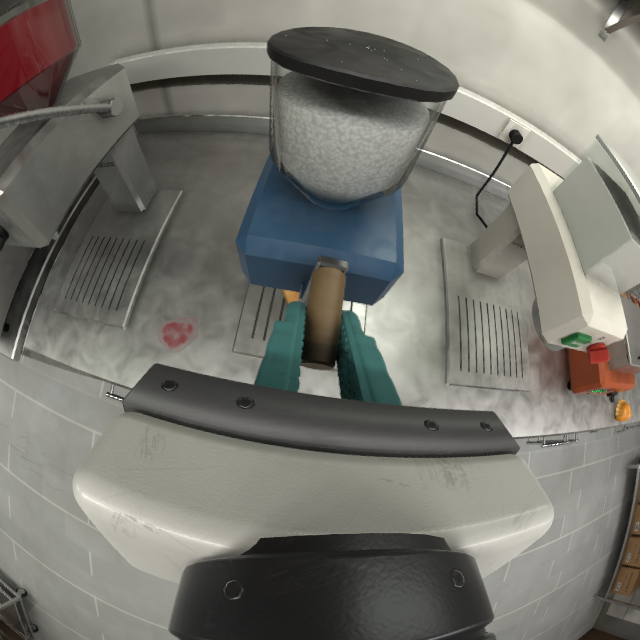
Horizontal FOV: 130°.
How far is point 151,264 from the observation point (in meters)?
0.49

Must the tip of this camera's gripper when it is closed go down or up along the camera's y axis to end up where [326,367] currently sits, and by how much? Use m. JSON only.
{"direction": "down", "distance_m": 0.025}

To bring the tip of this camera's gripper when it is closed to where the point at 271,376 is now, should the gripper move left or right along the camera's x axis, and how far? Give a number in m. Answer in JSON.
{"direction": "left", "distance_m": 0.017}

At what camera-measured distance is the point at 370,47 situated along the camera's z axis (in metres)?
0.12

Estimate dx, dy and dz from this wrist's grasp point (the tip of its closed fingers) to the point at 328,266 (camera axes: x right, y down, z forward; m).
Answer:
(0.005, -0.035, -0.012)

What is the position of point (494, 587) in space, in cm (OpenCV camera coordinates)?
(114.5, 175.6, 98.2)

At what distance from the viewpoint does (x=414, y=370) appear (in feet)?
1.62

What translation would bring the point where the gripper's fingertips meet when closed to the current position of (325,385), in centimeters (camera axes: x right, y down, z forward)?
(0.9, 10.8, 27.9)

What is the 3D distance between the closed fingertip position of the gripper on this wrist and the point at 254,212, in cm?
11.8

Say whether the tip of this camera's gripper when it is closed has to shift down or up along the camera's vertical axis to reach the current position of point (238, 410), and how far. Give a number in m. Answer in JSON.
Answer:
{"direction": "down", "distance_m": 0.020}

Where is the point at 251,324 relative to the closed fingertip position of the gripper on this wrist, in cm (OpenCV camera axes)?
(-11.6, 0.6, 28.2)

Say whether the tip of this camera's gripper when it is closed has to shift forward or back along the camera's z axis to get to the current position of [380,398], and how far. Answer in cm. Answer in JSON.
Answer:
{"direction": "back", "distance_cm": 8.9}

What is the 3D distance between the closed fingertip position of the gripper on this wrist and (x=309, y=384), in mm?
296

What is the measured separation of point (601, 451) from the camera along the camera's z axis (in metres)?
1.38

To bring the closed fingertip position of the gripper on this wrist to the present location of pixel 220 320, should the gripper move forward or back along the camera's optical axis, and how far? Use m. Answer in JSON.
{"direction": "forward", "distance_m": 0.291}

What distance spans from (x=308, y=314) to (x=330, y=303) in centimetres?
1.4

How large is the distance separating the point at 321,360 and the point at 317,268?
2.40 inches

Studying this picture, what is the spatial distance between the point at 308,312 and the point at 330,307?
1.3 cm

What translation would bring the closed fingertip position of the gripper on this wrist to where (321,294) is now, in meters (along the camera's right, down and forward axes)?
(0.001, -0.017, -0.021)

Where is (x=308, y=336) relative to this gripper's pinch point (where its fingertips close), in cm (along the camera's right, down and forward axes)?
(-0.7, 0.7, -2.8)
